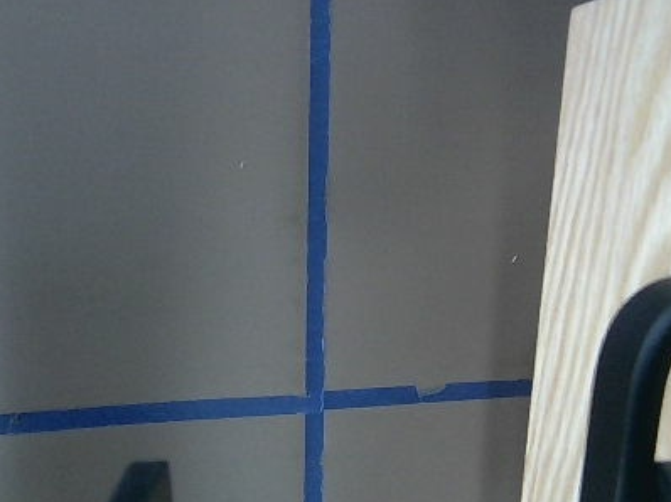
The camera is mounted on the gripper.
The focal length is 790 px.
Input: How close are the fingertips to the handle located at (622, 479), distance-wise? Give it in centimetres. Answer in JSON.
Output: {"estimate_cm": 4.3}
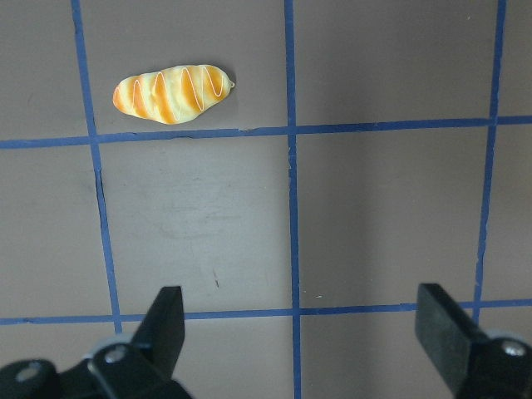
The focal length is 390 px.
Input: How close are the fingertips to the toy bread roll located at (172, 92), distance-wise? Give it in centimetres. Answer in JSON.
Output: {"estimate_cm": 32.9}
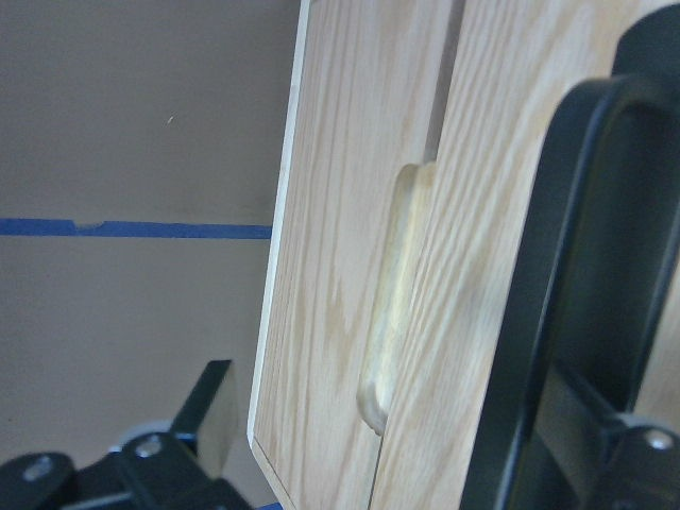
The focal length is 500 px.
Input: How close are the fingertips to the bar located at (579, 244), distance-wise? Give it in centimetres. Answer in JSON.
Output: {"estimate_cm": 7.2}
